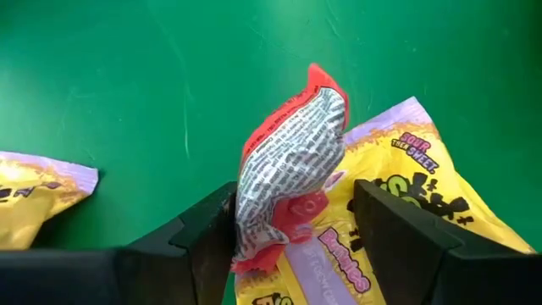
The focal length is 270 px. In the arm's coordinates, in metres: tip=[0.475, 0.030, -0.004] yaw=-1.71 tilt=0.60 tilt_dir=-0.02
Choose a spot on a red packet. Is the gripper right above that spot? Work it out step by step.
Red packet: at (246, 213)
Spot straight below the gripper: (295, 197)
Error right in the image ≈ -0.015 m
Error up in the image ≈ -0.007 m
Image right, in the arm's axes = (cos(yaw), sin(yaw)) = (cos(-1.71), sin(-1.71)) = (-0.139, -0.990)
Image up, in the arm's axes = (-sin(yaw), cos(yaw)) = (0.990, -0.139)
Move = error right × image right + error up × image up = -0.015 × (-0.139, -0.990) + (-0.007) × (0.990, -0.139) = (-0.005, 0.016) m
New position = tip + move = (0.475, 0.030) + (-0.005, 0.016) = (0.470, 0.046) m
Distance to move = √((-0.005)² + 0.016²) = 0.017 m
Lined up (within 0.02 m)? 0.017 < 0.02, so yes
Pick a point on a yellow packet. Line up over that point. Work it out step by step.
Yellow packet: at (458, 188)
Spot straight below the gripper: (295, 197)
Error right in the image ≈ 0.055 m
Error up in the image ≈ 0.002 m
Image right, in the arm's axes = (cos(yaw), sin(yaw)) = (cos(-1.71), sin(-1.71)) = (-0.139, -0.990)
Image up, in the arm's axes = (-sin(yaw), cos(yaw)) = (0.990, -0.139)
Move = error right × image right + error up × image up = 0.055 × (-0.139, -0.990) + 0.002 × (0.990, -0.139) = (-0.006, -0.055) m
New position = tip + move = (0.475, 0.030) + (-0.006, -0.055) = (0.469, -0.025) m
Distance to move = √((-0.006)² + (-0.055)²) = 0.055 m
Lined up before the move (within 0.02 m)? 0.055 ≥ 0.02, so no
